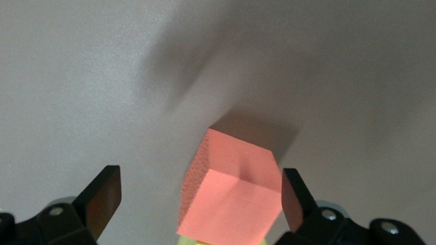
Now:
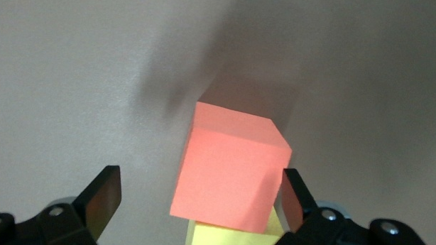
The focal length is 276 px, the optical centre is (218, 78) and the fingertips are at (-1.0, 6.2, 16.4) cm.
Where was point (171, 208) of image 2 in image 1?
[179, 229]
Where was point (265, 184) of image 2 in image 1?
[263, 222]
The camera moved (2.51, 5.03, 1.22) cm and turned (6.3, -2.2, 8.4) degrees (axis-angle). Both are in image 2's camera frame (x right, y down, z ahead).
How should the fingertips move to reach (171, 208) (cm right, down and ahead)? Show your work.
Same point in image 1: (179, 229)
Lens distortion: small
With the camera's turn undone = (179, 229) rotated by (-6.3, 2.2, -8.4) degrees = (214, 274)
Parallax in y = 274 - 208 = 66 px
Pixels from centre = 274 - 78 = 196 px
Depth = (focal length * move down - pixels from centre * move ahead) / parallax = (276 * 5.03 - 196 * 1.22) / 66 = (1388.28 - 239.12) / 66 = 1149.16 / 66 = 17.4 cm
Right of the camera = (x - centre x) * depth / focal length = (171 - 218) * 17.4 / 276 = -3.0 cm
Down from the camera = (y - centre y) * depth / focal length = (208 - 78) * 17.4 / 276 = 8.2 cm
From the fingertips = (right, down, depth) - fingertips = (-3.0, 8.2, 17.4) - (-1.0, 6.2, 16.4) = (-2.0, 2.0, 1.0) cm
Would the fingertips close on that exact spot? no
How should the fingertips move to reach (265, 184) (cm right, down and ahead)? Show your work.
Same point in image 1: (263, 222)
Lens distortion: small
With the camera's turn undone = (263, 222) rotated by (-6.3, 2.2, -8.4) degrees = (302, 255)
Parallax in y = 255 - 184 = 71 px
Pixels from centre = 255 - 78 = 177 px
Depth = (focal length * move down - pixels from centre * move ahead) / parallax = (276 * 5.03 - 177 * 1.22) / 71 = (1388.28 - 215.94) / 71 = 1172.34 / 71 = 16.5 cm
Right of the camera = (x - centre x) * depth / focal length = (265 - 218) * 16.5 / 276 = 2.8 cm
Down from the camera = (y - centre y) * depth / focal length = (184 - 78) * 16.5 / 276 = 6.3 cm
From the fingertips = (right, down, depth) - fingertips = (2.8, 6.3, 16.5) - (-1.0, 6.2, 16.4) = (3.8, 0.1, 0.1) cm
Would the fingertips close on that exact spot? maybe
